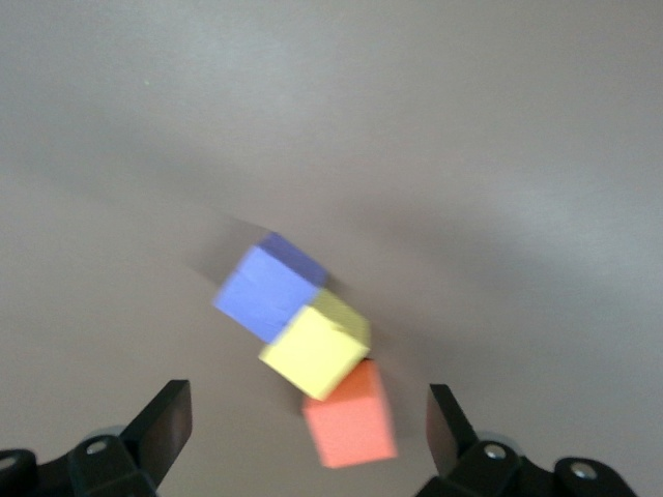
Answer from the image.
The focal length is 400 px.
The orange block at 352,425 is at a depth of 33.6 cm.
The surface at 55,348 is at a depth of 40.3 cm.
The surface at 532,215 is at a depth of 34.2 cm.
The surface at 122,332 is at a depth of 39.3 cm.
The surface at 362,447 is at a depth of 34.2 cm.
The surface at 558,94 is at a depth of 31.7 cm.
